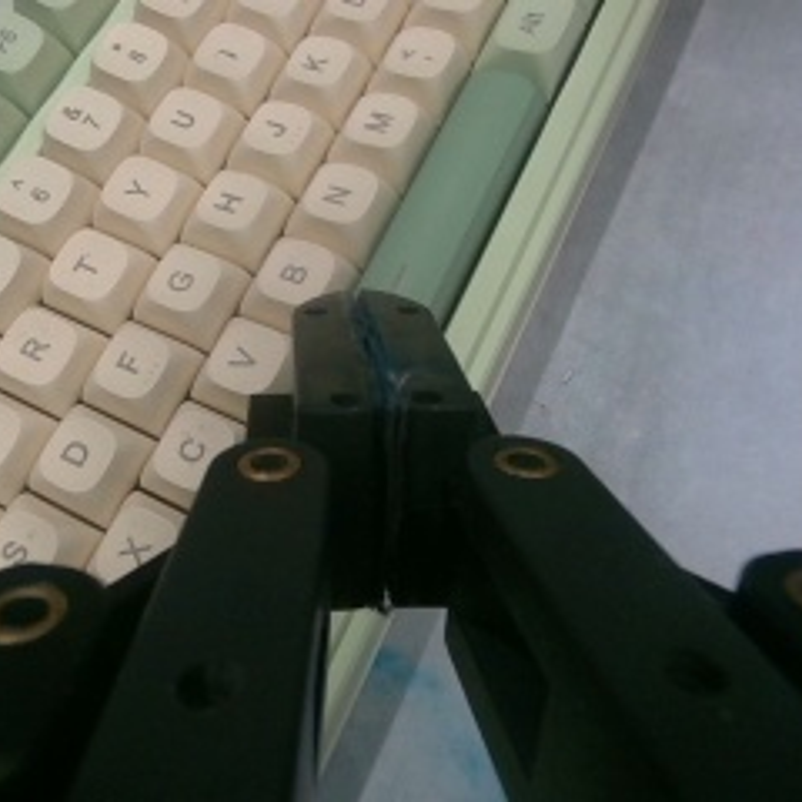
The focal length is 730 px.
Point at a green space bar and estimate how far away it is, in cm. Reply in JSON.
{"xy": [439, 228], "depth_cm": 13.5}
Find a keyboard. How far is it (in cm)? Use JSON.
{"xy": [172, 165], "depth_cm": 15.0}
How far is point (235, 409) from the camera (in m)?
0.127
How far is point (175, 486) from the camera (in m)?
0.123
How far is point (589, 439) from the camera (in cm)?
14.6
